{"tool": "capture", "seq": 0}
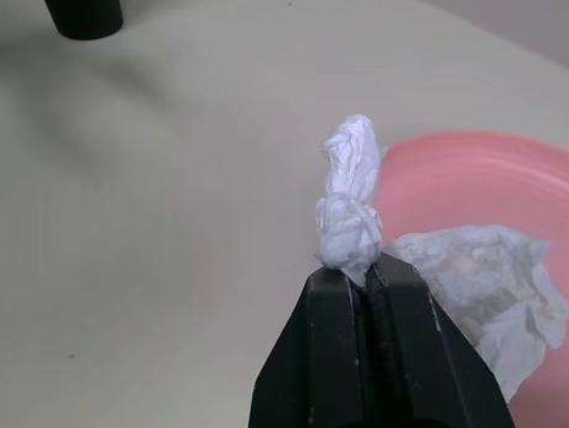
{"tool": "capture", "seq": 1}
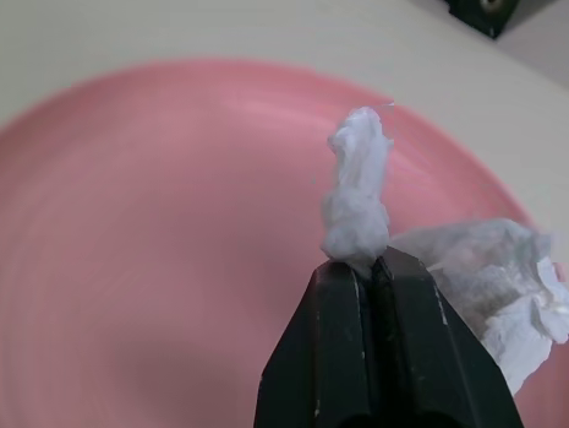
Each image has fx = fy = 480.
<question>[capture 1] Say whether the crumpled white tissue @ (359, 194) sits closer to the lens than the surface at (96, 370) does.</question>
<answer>Yes</answer>
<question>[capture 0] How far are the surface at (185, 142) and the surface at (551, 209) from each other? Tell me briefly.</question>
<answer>Approximately 0.251 meters.</answer>
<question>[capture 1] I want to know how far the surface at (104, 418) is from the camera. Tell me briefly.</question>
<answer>Approximately 0.131 meters.</answer>
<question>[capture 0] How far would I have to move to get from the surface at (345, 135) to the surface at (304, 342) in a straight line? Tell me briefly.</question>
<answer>Somewhere around 0.052 meters.</answer>
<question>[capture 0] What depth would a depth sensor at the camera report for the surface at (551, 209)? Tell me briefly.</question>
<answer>Depth: 0.291 meters.</answer>
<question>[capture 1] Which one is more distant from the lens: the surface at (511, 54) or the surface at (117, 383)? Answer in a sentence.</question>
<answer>The surface at (511, 54) is farther.</answer>
